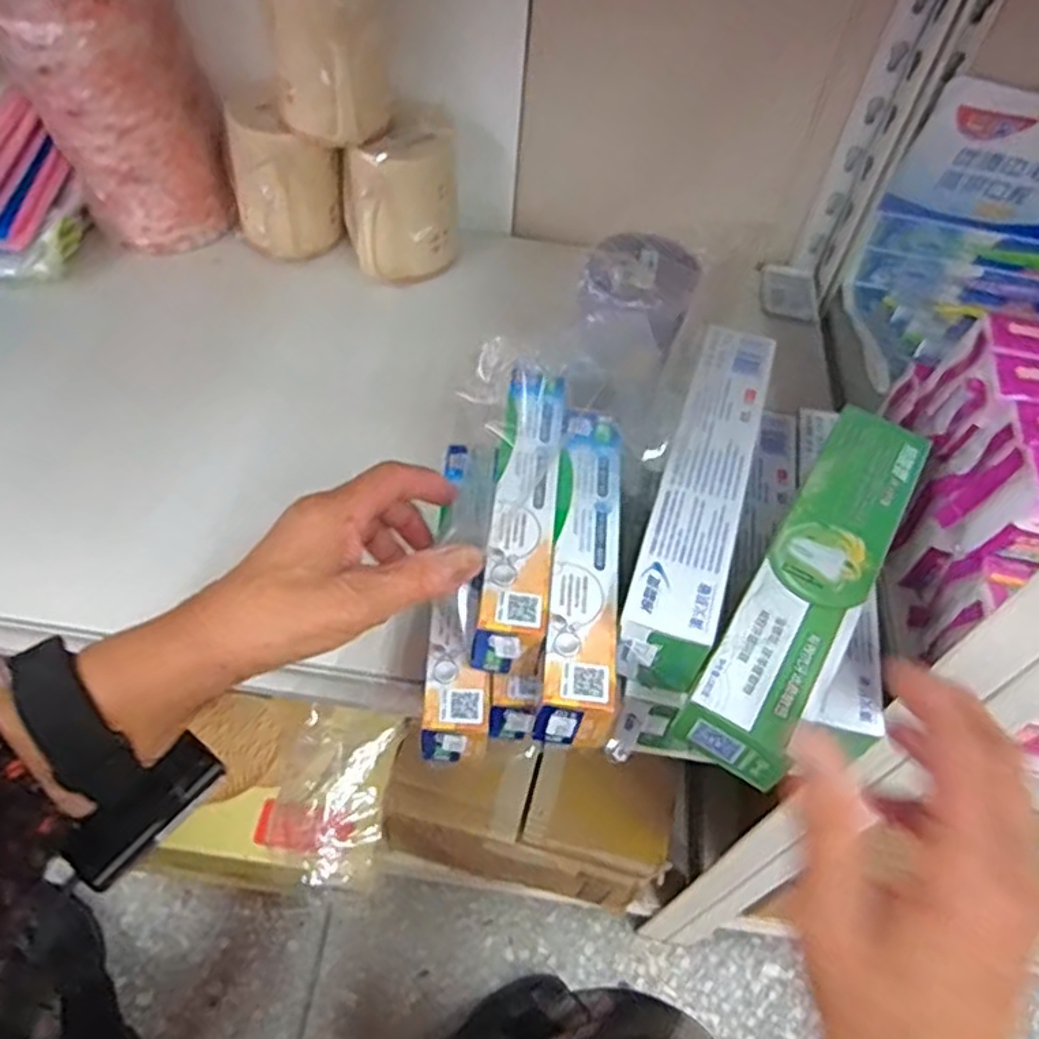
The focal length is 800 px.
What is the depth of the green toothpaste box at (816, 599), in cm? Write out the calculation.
Edges: (901, 428), (718, 766)
True size ≈ 20.1 cm
Size in pixels = √((901 - 718)² + (766 - 428)²) = 384 px
Distance = focal length × true size / size in pixels = 800 × 20.1 / 384 = 41.9 cm
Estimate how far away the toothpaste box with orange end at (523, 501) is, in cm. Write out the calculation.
Edges: (546, 373), (502, 674)
True size ≈ 16.8 cm
Size in pixels = √((546 - 502)² + (674 - 373)²) = 304 px
Distance = focal length × true size / size in pixels = 800 × 16.8 / 304 = 44.2 cm
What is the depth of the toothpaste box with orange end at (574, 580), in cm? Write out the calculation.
Edges: (606, 418), (571, 746)
True size ≈ 17.6 cm
Size in pixels = √((606 - 571)² + (746 - 418)²) = 330 px
Distance = focal length × true size / size in pixels = 800 × 17.6 / 330 = 42.7 cm
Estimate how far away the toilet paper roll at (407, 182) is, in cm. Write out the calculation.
Edges: (403, 104), (402, 283)
True size ≈ 14.3 cm
Size in pixels = √((403 - 402)² + (283 - 104)²) = 179 px
Distance = focal length × true size / size in pixels = 800 × 14.3 / 179 = 63.9 cm
